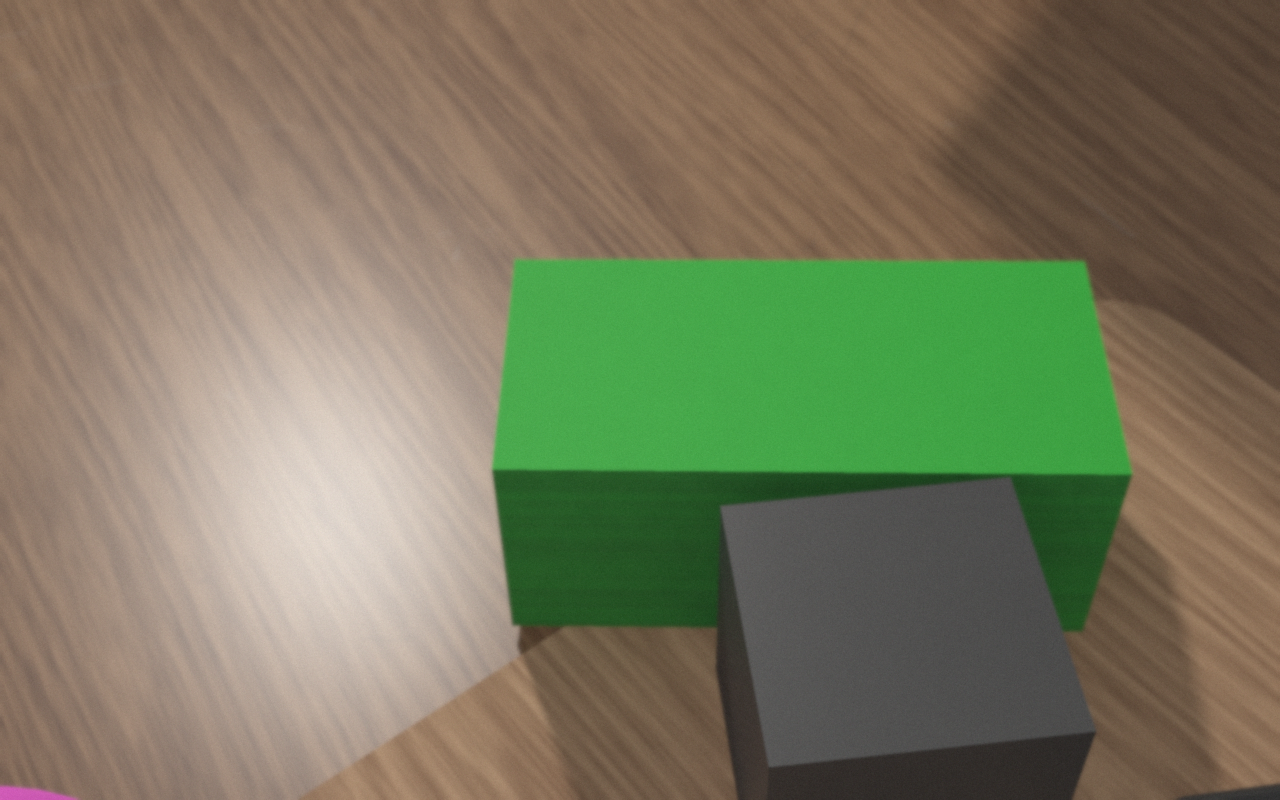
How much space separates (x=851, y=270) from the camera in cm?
26.0

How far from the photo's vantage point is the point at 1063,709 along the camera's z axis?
0.670 feet

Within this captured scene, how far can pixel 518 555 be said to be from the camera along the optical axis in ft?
0.816

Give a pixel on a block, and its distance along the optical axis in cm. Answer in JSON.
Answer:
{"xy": [786, 416], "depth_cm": 24.0}

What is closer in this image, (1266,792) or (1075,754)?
(1075,754)

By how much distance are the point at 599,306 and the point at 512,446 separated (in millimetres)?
31

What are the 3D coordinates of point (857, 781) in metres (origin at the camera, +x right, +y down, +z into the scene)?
(0.027, 0.047, 0.205)

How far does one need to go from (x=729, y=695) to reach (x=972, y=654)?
42 mm

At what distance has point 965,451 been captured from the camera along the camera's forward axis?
0.235 meters

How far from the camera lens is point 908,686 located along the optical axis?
0.207 m

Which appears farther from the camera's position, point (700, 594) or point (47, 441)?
point (47, 441)

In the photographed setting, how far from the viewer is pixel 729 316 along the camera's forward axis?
25.3 centimetres

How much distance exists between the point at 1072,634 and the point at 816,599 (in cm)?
6.3

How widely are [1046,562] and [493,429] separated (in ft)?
0.328

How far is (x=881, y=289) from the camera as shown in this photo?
25.7cm

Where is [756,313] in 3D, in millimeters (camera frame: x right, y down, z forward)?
(18, -13, 254)

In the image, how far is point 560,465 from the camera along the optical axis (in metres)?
0.234

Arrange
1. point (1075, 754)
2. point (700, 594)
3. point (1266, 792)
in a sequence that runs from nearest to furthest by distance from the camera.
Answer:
point (1075, 754) < point (1266, 792) < point (700, 594)
